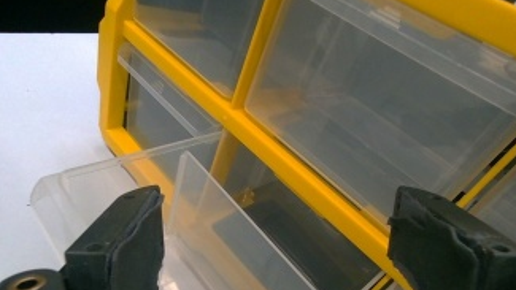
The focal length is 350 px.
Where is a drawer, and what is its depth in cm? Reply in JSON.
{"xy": [394, 100], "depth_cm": 13.9}
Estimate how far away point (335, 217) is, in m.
0.168
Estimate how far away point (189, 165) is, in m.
0.192
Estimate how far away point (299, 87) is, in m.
0.169
